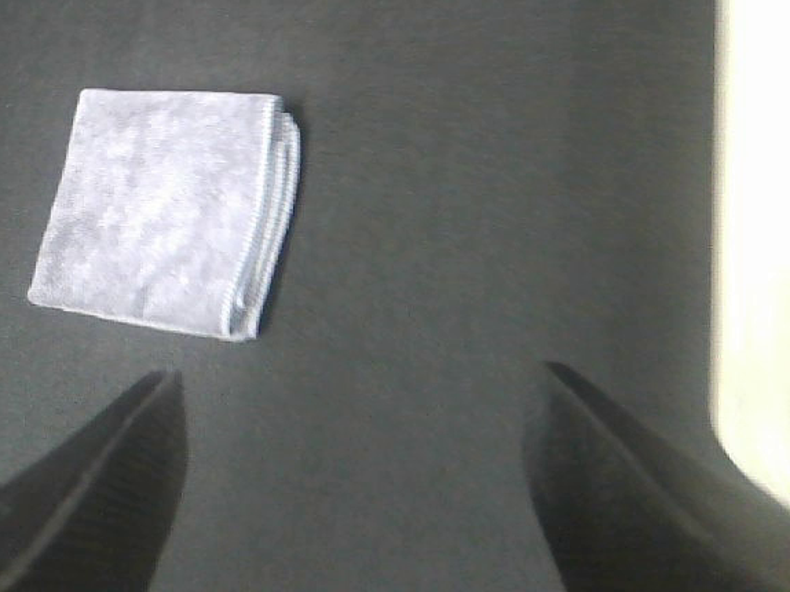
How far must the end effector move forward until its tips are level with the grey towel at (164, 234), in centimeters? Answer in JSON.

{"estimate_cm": 32.9}

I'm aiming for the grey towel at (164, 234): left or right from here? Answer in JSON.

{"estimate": "left"}

